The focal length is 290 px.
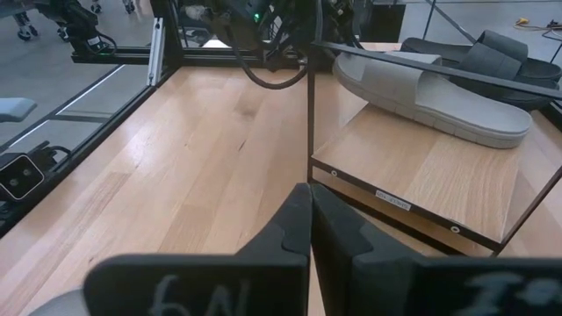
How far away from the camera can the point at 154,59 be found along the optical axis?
2.042ft

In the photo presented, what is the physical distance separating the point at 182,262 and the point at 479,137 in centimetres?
38.1

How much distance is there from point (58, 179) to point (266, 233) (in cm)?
44.2

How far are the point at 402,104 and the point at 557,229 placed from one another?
0.207 metres

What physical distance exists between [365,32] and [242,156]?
227.5 cm

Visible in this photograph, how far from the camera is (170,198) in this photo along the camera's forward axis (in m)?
0.356

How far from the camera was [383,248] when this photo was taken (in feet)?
0.201

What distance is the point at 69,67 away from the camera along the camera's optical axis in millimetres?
3191

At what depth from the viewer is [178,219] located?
331mm

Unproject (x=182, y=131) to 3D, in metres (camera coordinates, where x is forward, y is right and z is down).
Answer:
(0.473, -0.160, -0.045)

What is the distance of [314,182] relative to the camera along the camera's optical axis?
369 mm

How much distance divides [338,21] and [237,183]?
0.241 m

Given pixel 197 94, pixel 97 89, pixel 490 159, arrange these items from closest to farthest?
pixel 490 159 → pixel 197 94 → pixel 97 89

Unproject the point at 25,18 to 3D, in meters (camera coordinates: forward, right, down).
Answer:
(4.264, -3.822, -2.100)

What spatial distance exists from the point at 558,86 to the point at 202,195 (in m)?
0.511

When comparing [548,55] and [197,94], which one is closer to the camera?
[197,94]

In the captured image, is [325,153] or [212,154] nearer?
[325,153]

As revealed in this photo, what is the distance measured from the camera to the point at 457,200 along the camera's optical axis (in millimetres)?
273

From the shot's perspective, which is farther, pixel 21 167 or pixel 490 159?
pixel 21 167

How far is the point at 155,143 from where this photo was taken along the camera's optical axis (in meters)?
0.450

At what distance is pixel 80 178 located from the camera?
393 millimetres

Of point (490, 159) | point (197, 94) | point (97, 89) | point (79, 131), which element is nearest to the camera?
point (490, 159)

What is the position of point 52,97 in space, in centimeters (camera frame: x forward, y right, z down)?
(260.7, -209.3, -55.8)
